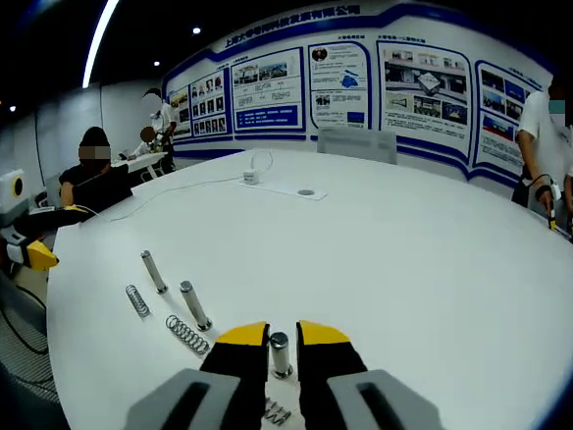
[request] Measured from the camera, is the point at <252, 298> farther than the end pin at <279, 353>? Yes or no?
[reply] Yes.
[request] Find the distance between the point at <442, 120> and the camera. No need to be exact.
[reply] ~1.36 meters.
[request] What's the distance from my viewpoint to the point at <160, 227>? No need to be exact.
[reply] ~0.36 meters.
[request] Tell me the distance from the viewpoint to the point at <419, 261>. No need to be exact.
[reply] ~0.25 meters.
